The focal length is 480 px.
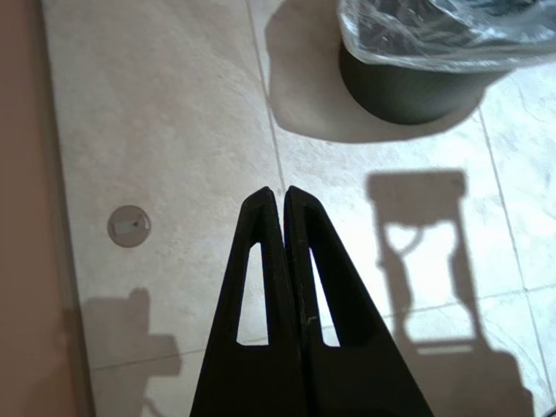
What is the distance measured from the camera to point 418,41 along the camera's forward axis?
0.441 m

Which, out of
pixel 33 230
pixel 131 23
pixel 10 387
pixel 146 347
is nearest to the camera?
pixel 10 387

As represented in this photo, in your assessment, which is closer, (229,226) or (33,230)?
(33,230)

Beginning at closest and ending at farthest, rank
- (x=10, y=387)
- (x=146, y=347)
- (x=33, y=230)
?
(x=10, y=387), (x=33, y=230), (x=146, y=347)

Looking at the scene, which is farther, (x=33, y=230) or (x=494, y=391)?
(x=494, y=391)

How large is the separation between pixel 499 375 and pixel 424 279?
16.1 centimetres

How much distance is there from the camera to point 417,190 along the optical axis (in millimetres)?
695

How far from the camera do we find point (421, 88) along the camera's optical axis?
0.582m

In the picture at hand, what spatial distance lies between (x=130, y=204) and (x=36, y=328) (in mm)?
209

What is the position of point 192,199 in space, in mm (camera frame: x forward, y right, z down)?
(659, -122, -13)

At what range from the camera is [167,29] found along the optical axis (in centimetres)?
70.3

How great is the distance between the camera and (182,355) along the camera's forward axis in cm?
62.0

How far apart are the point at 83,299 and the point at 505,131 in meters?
0.645

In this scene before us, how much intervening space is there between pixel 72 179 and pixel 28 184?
0.093 meters

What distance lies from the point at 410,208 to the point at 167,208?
0.342 meters

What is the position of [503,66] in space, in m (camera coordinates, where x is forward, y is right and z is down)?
(0.459, 0.204, -0.130)

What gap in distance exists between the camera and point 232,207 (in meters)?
0.665

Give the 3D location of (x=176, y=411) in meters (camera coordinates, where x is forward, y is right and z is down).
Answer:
(0.606, -0.135, 0.268)

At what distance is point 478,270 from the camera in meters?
0.684

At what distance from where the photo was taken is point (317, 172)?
0.684 meters

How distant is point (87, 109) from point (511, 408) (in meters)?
0.716

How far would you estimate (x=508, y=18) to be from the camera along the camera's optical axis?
1.413ft

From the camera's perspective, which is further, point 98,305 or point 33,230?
point 98,305
